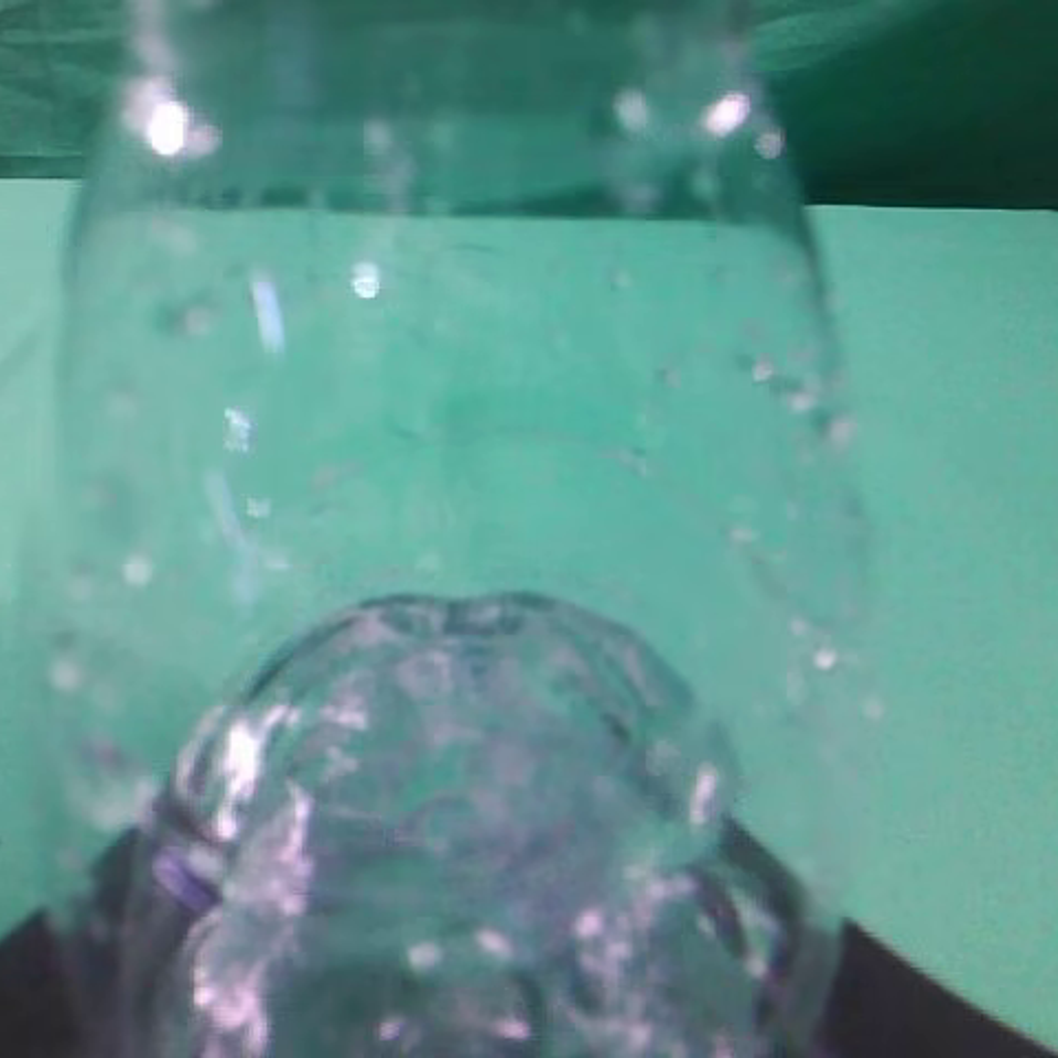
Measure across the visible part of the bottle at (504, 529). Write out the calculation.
True size ≈ 20.8 cm
Opposite edges: (45, 529), (860, 529)
Apparent size = 860 − 45 = 815 px
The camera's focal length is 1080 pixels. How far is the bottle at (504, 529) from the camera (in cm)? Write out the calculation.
Distance from the camera = focal length × true size ÷ apparent size = 1080 × 20.8 ÷ 815 = 27.6 cm
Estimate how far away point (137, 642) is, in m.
0.253
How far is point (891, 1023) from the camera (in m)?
0.067
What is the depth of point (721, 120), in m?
0.435
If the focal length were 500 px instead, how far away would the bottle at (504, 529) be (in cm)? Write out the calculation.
Distance from the camera = focal length × true size ÷ apparent size = 500 × 20.8 ÷ 815 = 12.8 cm
